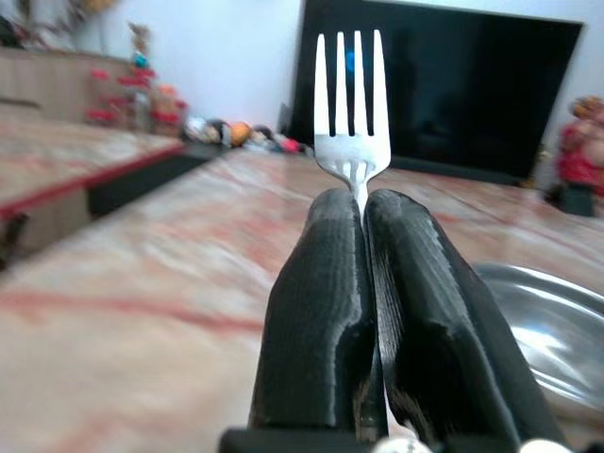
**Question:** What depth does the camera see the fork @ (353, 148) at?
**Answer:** Around 118 millimeters.

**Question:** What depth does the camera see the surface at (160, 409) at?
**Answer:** Around 226 millimeters.

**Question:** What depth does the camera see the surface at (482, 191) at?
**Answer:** Around 882 millimeters.

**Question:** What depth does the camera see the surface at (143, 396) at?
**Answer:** Around 232 millimeters.

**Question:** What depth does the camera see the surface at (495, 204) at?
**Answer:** Around 793 millimeters.

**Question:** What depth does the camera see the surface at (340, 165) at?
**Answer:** Around 116 millimeters.

